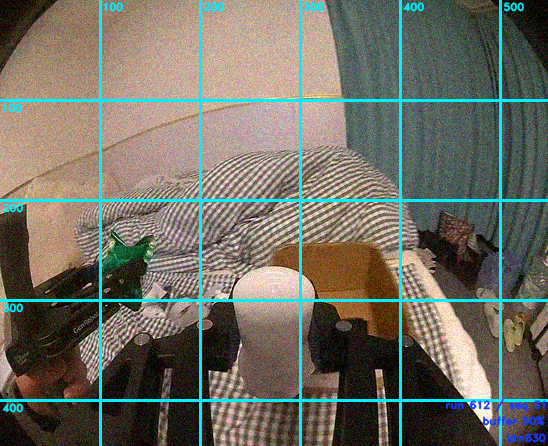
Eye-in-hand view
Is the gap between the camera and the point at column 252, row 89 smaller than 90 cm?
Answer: No
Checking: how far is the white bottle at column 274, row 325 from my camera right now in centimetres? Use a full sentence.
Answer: The distance between the lens and the white bottle at column 274, row 325 is 8.0 cm.
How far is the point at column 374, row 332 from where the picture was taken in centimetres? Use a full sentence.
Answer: The point at column 374, row 332 appears at a camera distance of 37.4 cm.
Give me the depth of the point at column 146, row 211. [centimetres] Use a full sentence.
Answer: The point at column 146, row 211 appears at a camera distance of 72.5 cm.
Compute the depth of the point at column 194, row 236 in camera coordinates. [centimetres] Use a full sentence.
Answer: The point at column 194, row 236 sits 61.9 cm from the camera.
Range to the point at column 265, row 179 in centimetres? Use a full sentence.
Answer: The point at column 265, row 179 is at a depth of 57.3 cm.
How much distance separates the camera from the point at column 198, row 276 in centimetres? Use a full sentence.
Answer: The camera sees the point at column 198, row 276 at a depth of 65.0 cm.
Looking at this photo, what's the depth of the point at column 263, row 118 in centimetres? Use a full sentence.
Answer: From the look of it, the point at column 263, row 118 is 121.9 cm from the camera.
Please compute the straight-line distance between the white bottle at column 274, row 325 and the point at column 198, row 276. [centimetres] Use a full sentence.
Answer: The distance separating the white bottle at column 274, row 325 and the point at column 198, row 276 is roughly 63.0 cm.
